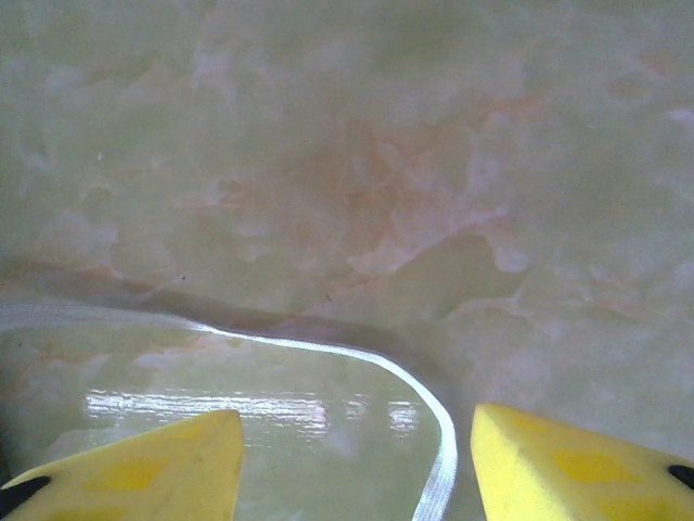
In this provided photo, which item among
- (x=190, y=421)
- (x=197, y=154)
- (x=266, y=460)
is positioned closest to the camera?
(x=190, y=421)

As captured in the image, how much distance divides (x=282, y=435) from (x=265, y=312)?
50mm

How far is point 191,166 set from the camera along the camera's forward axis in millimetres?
140

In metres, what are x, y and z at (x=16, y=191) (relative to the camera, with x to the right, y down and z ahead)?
(-0.110, -0.023, 0.138)

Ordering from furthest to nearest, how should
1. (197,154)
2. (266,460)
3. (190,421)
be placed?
(266,460), (197,154), (190,421)

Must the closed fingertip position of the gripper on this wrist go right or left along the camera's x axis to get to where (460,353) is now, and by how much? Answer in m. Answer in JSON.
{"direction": "right", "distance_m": 0.040}

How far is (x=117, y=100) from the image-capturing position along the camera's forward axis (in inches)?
5.28

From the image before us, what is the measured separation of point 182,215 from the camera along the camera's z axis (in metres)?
0.143

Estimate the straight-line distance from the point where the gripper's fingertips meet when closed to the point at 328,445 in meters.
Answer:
0.079

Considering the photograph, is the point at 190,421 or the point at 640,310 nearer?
the point at 190,421

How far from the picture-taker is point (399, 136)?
0.141 m

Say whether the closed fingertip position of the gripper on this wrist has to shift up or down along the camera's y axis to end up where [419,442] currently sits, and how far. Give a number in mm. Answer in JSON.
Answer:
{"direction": "down", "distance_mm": 34}

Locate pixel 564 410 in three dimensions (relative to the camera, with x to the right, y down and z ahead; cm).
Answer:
(8.5, 5.9, 16.6)

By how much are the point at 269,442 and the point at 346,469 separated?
32 millimetres

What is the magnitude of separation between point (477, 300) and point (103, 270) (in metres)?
0.133

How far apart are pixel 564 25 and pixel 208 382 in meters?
0.174

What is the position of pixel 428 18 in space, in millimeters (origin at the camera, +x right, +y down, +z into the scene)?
(25, -77, 134)

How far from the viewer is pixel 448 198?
14.6 cm

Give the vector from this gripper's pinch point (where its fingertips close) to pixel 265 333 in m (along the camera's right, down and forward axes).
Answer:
(-0.032, -0.010, 0.060)

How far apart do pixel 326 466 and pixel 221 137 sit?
128 millimetres

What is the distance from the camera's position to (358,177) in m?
0.143

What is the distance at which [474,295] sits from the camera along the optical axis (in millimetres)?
154

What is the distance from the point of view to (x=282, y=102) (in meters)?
0.137

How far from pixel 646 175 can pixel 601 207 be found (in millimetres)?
19

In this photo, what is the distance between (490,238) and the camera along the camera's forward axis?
150mm

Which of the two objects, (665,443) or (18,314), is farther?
(665,443)
